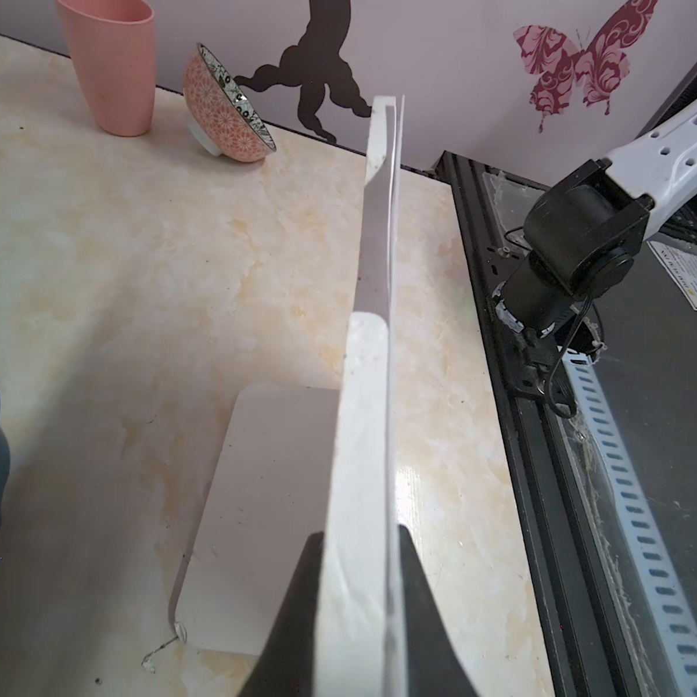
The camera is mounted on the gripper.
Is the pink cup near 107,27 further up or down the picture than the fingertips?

Up.

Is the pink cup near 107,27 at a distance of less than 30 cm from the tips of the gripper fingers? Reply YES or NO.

NO.

